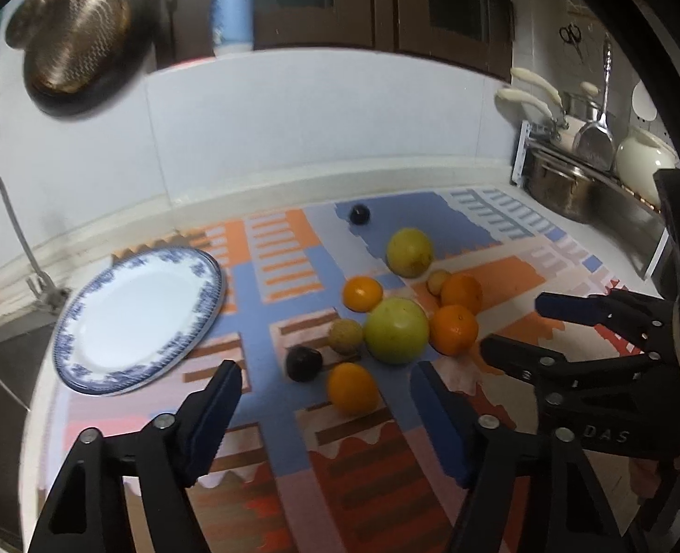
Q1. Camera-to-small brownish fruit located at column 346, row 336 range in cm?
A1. 20.6

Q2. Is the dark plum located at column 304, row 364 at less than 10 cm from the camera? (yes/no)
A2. no

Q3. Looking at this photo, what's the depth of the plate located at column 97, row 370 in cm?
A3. 17.9

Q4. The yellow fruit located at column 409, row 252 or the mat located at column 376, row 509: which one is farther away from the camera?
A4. yellow fruit

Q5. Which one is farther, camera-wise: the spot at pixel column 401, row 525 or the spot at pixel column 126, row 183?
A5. spot at pixel column 126, row 183

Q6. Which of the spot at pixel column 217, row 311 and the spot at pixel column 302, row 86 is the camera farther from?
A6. spot at pixel column 302, row 86

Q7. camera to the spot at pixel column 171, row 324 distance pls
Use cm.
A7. 23.4

